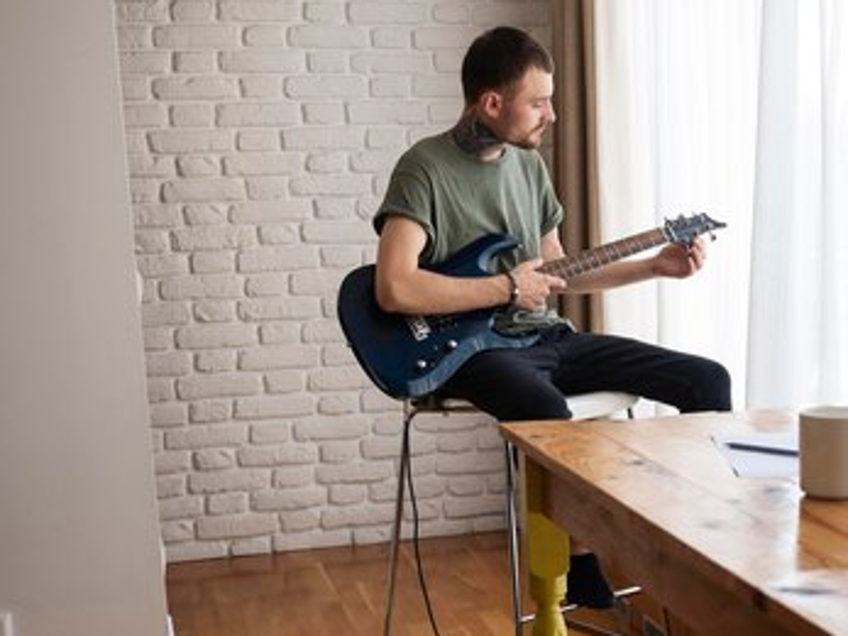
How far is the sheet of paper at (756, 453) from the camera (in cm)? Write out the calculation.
Edges: (717, 445), (797, 443)
True span ≈ 10.1 cm
Span in the image = √((797 - 717)² + (445 - 443)²) = 80 px
Focal length ≈ 1470 px
Depth = focal length · true span / span in the image = 1470 · 10.1 / 80 = 185.6 cm
